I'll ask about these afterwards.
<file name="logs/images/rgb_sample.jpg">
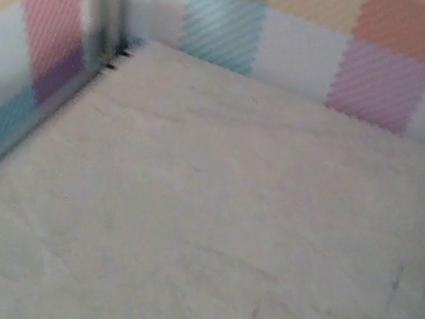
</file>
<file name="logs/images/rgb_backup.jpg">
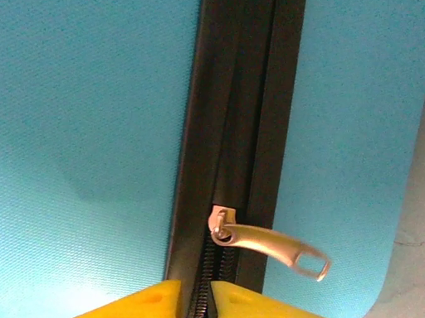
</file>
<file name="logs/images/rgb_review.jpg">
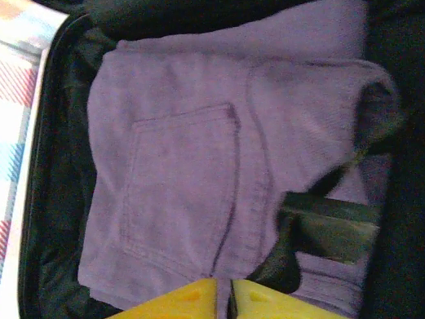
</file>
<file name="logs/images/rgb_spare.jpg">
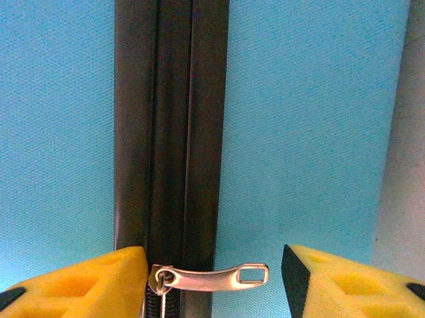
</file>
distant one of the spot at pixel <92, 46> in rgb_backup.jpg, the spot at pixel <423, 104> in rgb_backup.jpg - The spot at pixel <423, 104> in rgb_backup.jpg.
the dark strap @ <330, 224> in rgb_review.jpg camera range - 0.10 m.
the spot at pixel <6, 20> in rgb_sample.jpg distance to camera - 0.43 m.
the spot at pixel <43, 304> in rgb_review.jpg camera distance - 0.33 m.
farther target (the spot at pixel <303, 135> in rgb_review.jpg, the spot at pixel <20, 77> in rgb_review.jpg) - The spot at pixel <20, 77> in rgb_review.jpg.
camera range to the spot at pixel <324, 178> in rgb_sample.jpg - 0.44 m.
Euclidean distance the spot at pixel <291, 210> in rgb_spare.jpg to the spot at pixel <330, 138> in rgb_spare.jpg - 0.03 m.
